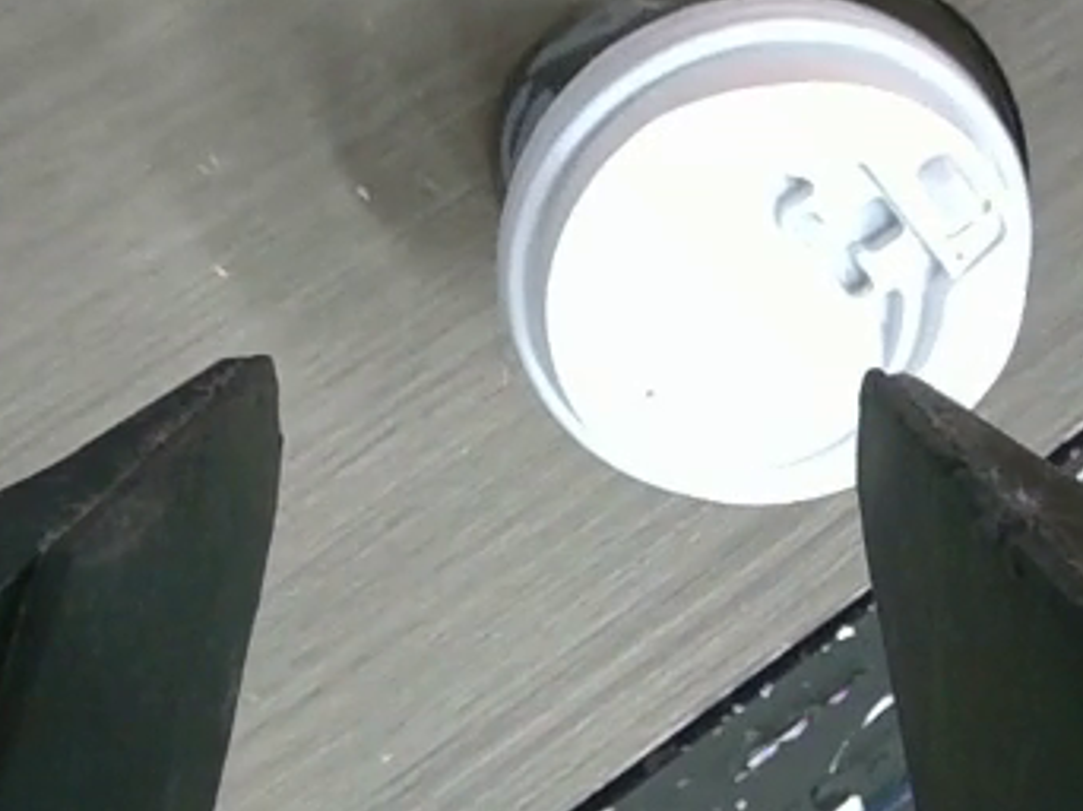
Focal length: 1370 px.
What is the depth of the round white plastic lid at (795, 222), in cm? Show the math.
Actual span: about 8.7 cm
Edges: (539, 395), (985, 94)
Span in the image = sqrt((985 - 539)^2 + (395 - 94)^2) = 538 px
Depth = focal length * actual span / span in the image = 1370 * 8.7 / 538 = 22.2 cm
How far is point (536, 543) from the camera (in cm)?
33.6
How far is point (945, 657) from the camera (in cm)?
11.1
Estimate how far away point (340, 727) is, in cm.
32.8
